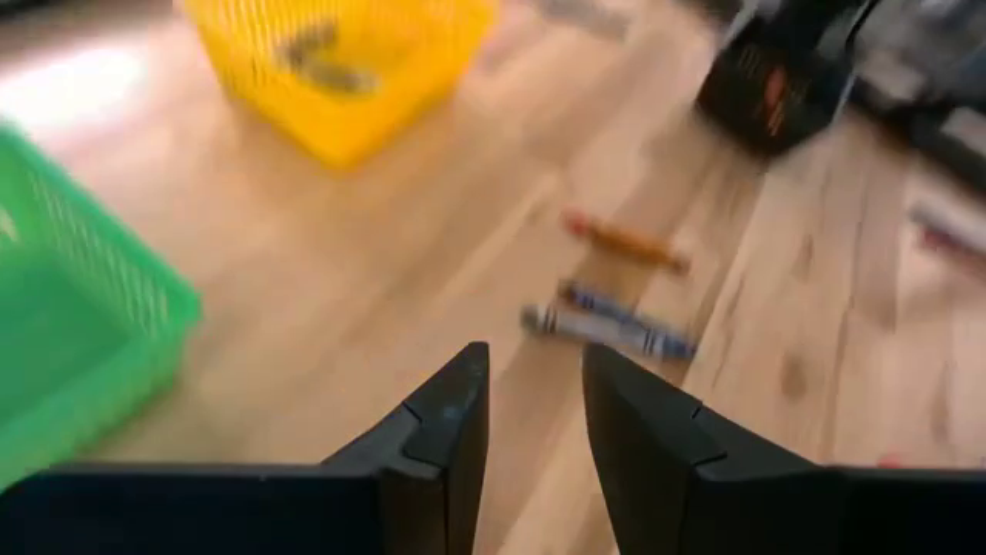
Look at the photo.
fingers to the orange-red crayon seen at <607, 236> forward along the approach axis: 218 mm.
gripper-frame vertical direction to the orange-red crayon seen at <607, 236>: Down.
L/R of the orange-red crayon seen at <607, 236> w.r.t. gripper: Right.
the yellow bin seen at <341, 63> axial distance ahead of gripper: 259 mm.
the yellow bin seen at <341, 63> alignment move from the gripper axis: Left 113 mm, up 78 mm.
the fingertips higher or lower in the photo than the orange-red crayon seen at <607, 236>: Lower.
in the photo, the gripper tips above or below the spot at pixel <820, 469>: Above.
